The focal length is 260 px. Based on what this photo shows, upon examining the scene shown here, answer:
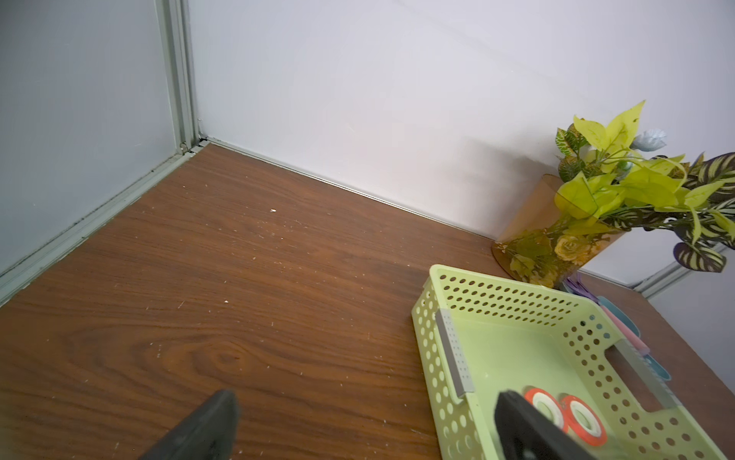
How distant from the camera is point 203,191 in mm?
398

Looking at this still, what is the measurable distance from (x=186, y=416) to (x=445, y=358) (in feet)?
0.77

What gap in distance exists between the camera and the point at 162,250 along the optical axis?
0.30m

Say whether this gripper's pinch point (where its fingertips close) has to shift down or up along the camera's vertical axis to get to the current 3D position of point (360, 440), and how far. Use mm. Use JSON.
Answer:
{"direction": "down", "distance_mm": 114}

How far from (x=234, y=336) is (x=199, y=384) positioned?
0.158 ft

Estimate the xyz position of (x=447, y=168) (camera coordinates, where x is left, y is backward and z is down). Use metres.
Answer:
(-0.165, -0.535, -0.156)

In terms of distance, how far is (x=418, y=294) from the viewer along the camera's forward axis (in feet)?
1.31

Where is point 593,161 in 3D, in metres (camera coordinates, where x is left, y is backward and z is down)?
(-0.352, -0.402, -0.128)

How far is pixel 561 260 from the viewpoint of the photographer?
1.578 feet

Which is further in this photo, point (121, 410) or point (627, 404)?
point (627, 404)

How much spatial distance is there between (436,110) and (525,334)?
39.3 centimetres

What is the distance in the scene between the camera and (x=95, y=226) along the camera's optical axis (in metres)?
0.30

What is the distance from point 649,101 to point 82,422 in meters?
0.82

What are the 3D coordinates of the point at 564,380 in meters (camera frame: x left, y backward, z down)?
(-0.290, -0.380, 0.181)

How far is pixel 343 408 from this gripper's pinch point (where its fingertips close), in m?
0.19

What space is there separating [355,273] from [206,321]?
7.64 inches

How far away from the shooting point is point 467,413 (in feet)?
0.69

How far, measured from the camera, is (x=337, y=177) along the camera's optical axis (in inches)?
22.12

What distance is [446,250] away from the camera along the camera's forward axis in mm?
520

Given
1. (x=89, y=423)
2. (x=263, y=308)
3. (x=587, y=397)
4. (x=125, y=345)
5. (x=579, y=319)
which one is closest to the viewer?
(x=89, y=423)

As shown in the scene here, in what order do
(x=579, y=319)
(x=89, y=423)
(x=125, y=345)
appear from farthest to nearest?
(x=579, y=319) > (x=125, y=345) > (x=89, y=423)

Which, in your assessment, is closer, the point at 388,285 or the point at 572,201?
the point at 388,285

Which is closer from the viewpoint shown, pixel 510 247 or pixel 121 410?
pixel 121 410

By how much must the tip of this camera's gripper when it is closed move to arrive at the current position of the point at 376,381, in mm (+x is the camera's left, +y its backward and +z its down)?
(-9, -187, 85)

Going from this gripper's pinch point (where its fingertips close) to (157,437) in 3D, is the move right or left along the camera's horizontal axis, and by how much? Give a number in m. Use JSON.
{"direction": "left", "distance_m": 0.160}

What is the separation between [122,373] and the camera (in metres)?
0.21

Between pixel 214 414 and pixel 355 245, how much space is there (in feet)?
1.17
